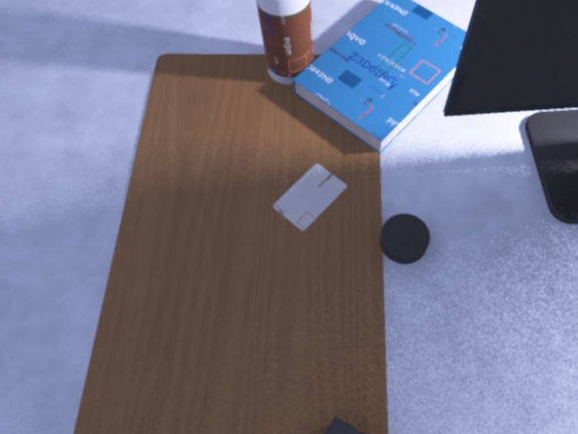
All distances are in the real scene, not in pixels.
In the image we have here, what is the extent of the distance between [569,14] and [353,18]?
425mm

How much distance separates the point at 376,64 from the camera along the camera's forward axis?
0.721 m

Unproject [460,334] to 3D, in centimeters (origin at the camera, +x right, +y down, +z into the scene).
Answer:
(19.4, 13.3, 57.8)

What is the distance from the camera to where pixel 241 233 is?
0.654 meters

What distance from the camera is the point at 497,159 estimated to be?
673 millimetres

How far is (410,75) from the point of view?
0.707 metres

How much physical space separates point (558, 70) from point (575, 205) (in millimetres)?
211

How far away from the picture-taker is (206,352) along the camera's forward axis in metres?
0.593

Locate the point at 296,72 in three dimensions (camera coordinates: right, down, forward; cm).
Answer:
(1.2, -20.3, 73.0)

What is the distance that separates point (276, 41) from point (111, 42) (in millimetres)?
292

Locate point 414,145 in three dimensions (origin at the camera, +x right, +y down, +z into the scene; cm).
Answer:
(17.0, -9.7, 69.3)

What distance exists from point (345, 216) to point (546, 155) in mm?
278

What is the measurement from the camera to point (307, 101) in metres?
0.736

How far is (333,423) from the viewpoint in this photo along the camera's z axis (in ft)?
1.647

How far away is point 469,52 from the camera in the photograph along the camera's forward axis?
1.527 feet

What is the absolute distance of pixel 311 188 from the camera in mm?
674
